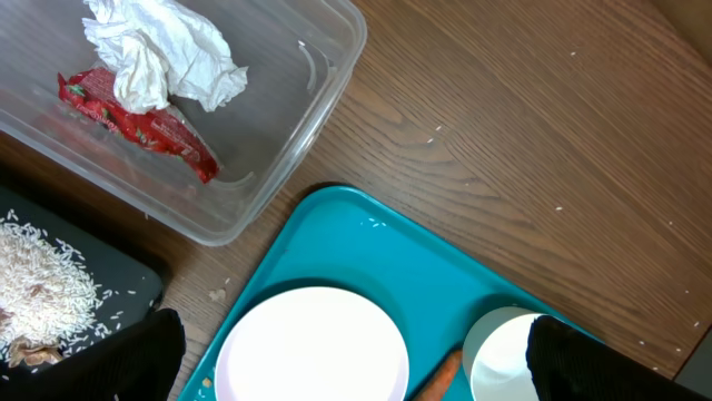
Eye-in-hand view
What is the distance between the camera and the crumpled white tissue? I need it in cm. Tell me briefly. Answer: Looks like 27.1cm.
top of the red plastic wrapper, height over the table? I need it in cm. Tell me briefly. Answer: It reaches 4.4cm.
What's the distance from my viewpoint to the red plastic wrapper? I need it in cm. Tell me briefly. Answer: Depth: 28.8cm.
